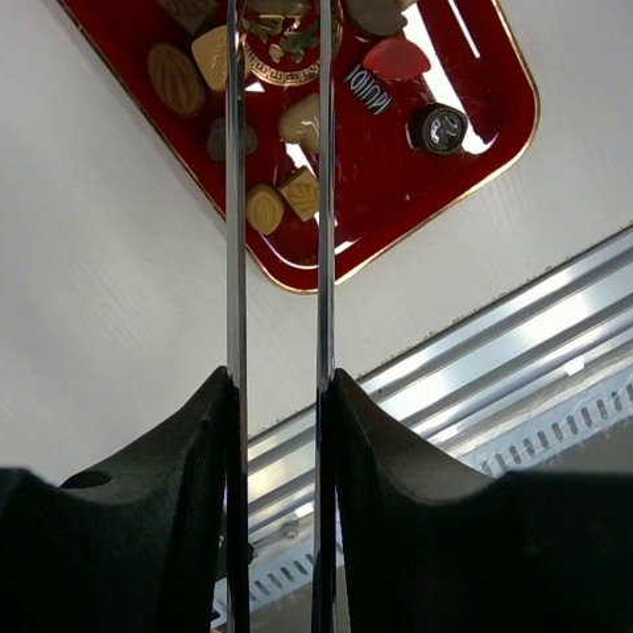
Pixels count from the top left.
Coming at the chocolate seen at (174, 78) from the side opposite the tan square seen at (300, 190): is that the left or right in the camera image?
left

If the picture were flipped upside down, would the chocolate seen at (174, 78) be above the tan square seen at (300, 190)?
no

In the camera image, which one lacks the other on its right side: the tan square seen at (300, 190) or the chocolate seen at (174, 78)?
the tan square

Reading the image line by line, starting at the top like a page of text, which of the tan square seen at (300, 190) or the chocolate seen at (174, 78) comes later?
the tan square

